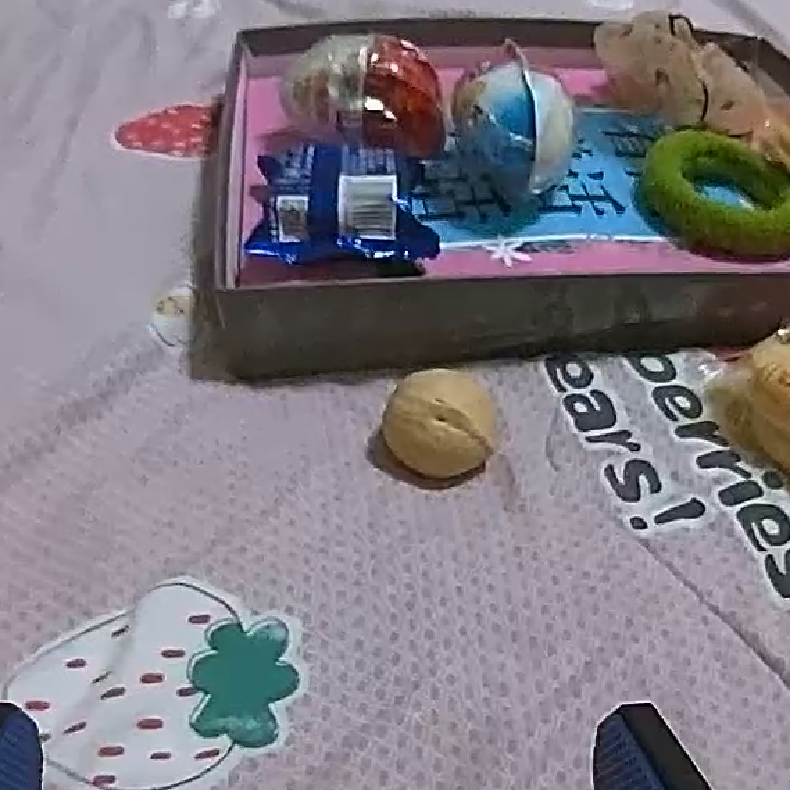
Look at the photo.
**Question:** If this photo were rotated 90 degrees counterclockwise, would the shallow grey box located at (560, 332) end up nearer the bottom or top?
Options: top | bottom
**Answer:** top

**Question:** If this image loads line by line from the bottom up, which of the walnut or the blue snack packet located at (339, 208) appears on screen first?
Options: the walnut | the blue snack packet
**Answer:** the walnut

**Question:** Suppose the gripper picks items starting from the bottom of the frame and working up. Which of the blue snack packet located at (339, 208) or the walnut does it pick second?
Options: the walnut | the blue snack packet
**Answer:** the blue snack packet

